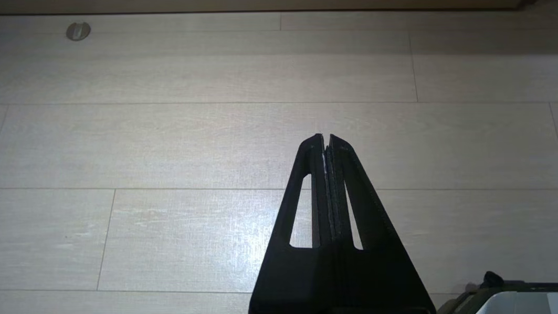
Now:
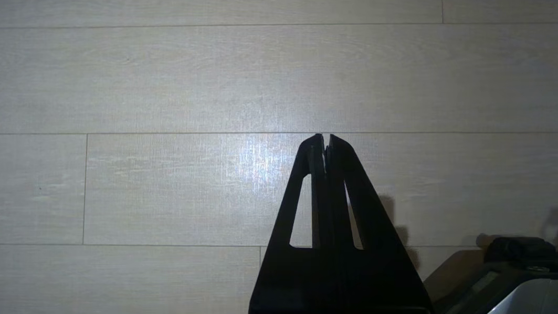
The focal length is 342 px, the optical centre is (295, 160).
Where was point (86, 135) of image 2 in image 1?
[114, 190]
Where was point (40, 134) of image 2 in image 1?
[74, 188]
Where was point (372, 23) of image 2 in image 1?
[360, 102]
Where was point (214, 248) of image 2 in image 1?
[220, 294]
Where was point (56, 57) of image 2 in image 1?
[98, 126]
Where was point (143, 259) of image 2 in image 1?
[152, 305]
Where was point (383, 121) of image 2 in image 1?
[373, 180]
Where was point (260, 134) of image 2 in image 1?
[266, 190]
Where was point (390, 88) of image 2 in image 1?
[377, 152]
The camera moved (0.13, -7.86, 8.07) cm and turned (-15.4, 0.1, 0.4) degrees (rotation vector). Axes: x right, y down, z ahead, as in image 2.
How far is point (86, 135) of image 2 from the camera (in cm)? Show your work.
In image 1: (114, 190)
Lens distortion: small
With the camera's turn undone = (114, 190) rotated by (15.4, -0.1, -0.4) degrees = (111, 99)
Disparity in y = 99 − 135 = -36 px
Pixels from centre = 99 − 160 = -61 px
Depth = (focal length × move down − pixels from centre × move ahead) / disparity = (342 × (-7.86) − (-61) × 8.07) / (-36) = (-2688.12 − (-492.27)) / (-36) = -2195.85 / (-36) = 61.0 cm
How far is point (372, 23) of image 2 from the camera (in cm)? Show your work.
In image 1: (360, 102)
Lens distortion: small
With the camera's turn undone = (360, 102) rotated by (15.4, -0.1, -0.4) degrees = (364, 0)
Disparity in y = 0 − 23 = -23 px
Pixels from centre = 0 − 160 = -160 px
Depth = (focal length × move down − pixels from centre × move ahead) / disparity = (342 × (-7.86) − (-160) × 8.07) / (-23) = (-2688.12 − (-1291.2)) / (-23) = -1396.92 / (-23) = 60.7 cm
